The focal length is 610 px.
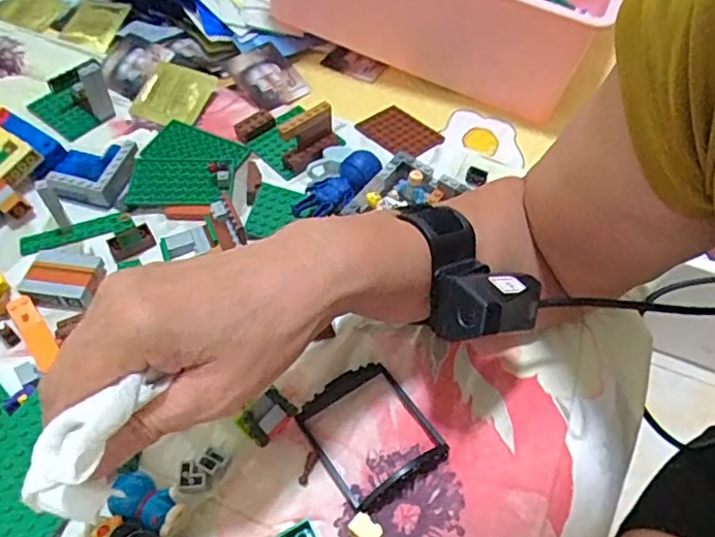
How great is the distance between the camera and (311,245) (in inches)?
11.24

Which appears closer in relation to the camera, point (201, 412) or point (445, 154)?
point (201, 412)

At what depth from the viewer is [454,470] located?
13.68 inches

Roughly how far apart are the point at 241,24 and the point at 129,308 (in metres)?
0.409

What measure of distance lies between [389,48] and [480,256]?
0.963 ft

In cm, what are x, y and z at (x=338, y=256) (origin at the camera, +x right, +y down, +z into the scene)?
(-0.9, -0.6, 28.4)

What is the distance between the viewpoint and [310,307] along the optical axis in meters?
0.265

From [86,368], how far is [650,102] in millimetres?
251

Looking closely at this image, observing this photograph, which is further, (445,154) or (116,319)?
(445,154)

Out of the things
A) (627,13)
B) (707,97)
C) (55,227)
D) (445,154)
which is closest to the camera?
(707,97)

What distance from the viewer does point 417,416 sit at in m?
0.362

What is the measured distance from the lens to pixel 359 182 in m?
0.458

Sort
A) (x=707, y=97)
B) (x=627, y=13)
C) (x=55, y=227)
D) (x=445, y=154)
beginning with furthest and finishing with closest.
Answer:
(x=445, y=154) → (x=55, y=227) → (x=627, y=13) → (x=707, y=97)

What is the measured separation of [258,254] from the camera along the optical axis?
278 millimetres

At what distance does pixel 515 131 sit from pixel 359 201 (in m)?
0.175

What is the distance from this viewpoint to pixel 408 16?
545mm

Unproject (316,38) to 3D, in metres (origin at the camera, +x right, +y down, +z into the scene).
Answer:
(-0.039, -0.222, 0.585)

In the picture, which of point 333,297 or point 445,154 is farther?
point 445,154

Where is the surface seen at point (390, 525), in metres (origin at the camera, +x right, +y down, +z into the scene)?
(0.018, 0.139, 0.329)

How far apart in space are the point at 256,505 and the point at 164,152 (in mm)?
300

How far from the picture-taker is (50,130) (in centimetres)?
51.7

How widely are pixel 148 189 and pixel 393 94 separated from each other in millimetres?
230

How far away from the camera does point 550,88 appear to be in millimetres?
536
